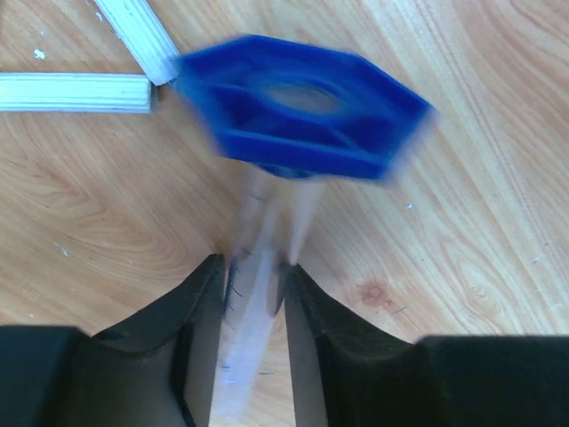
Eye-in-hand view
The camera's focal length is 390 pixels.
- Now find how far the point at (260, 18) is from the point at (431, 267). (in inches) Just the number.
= 4.3
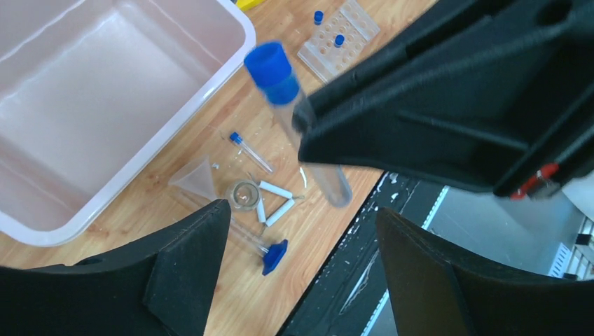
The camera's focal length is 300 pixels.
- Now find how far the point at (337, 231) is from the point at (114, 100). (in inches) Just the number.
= 14.7
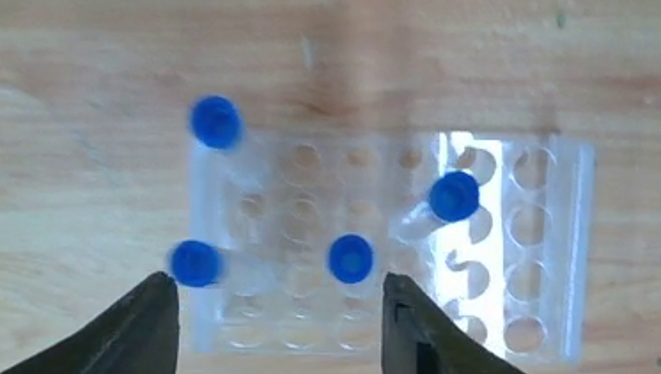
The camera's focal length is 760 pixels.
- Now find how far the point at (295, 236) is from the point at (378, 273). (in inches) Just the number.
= 1.4
